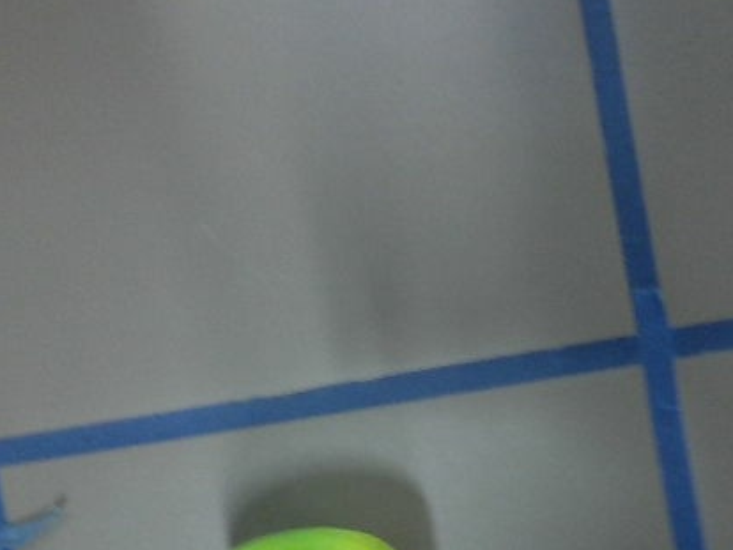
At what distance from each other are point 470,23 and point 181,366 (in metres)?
0.152

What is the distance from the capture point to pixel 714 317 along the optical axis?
0.260 meters

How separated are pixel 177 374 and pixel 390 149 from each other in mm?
107

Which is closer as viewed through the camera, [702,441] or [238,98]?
[702,441]

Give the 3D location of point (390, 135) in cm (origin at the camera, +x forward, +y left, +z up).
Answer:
(27.8, -0.8, 4.7)

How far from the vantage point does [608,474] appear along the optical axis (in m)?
0.264

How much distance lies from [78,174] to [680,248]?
0.676 feet

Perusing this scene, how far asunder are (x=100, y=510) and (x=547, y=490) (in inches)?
6.17

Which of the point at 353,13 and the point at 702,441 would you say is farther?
the point at 353,13

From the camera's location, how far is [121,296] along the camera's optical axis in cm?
29.3

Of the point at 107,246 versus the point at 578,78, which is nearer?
the point at 578,78

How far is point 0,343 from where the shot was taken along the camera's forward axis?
0.299 metres

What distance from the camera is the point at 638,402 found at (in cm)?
26.3

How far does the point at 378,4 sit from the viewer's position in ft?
0.917

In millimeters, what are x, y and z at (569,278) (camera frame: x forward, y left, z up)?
(268, -67, -1)

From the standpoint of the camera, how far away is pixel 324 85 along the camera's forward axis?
282 mm

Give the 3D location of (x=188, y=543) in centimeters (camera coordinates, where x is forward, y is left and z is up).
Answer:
(28.7, 6.2, -9.4)

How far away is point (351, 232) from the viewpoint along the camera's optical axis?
0.919 feet

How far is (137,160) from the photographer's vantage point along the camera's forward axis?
0.959ft

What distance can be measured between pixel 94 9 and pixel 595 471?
0.232 meters

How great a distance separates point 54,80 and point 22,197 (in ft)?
0.138
